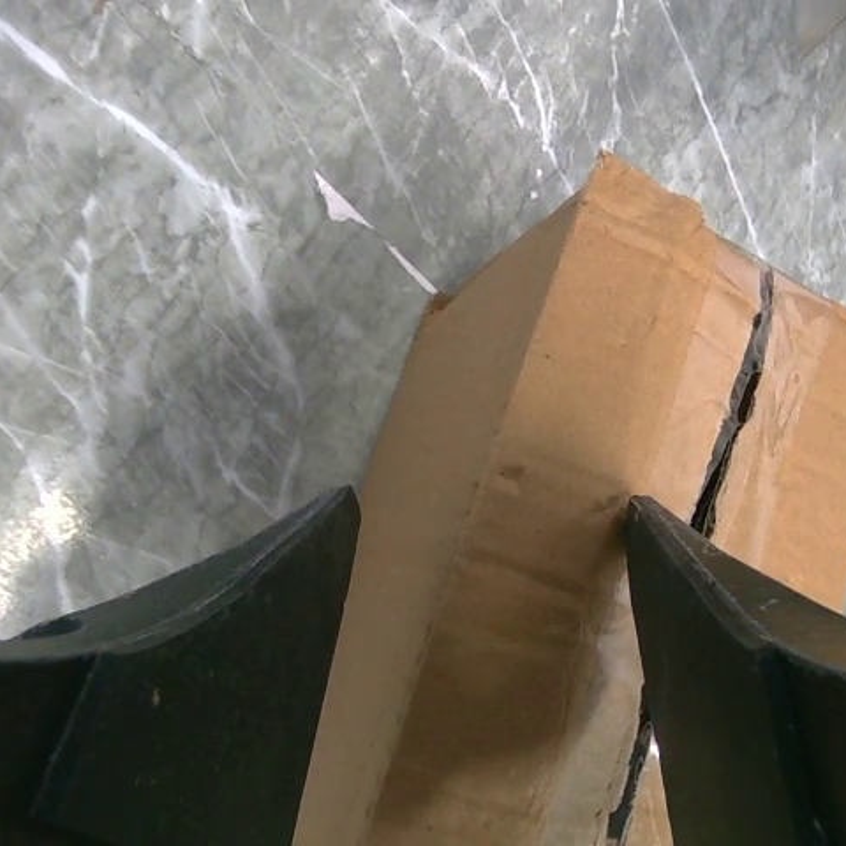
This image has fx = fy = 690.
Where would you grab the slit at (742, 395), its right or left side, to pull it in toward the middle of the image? Left
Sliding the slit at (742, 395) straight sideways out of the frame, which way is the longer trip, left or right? Left
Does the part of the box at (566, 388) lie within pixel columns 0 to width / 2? No
